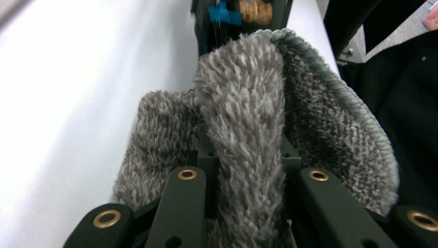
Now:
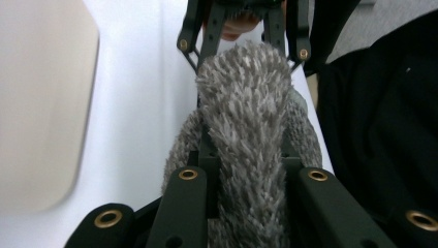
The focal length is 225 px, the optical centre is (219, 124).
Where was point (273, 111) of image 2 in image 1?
moved
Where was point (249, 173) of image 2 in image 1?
moved
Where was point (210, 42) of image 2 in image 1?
moved
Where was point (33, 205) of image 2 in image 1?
out of view
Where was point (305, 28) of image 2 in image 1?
moved
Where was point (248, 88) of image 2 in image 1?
moved
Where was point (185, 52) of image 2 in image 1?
moved
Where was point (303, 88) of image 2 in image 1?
[321, 34]
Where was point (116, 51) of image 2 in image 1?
out of view
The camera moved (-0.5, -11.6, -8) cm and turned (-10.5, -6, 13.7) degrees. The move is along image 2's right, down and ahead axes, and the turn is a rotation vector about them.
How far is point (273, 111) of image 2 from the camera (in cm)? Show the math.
Match in image 1: it moved, so can't triangulate
Depth by eye ≈ 8.1 cm
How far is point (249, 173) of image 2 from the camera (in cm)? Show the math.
Match in image 1: it moved, so can't triangulate
Depth by eye ≈ 7.4 cm
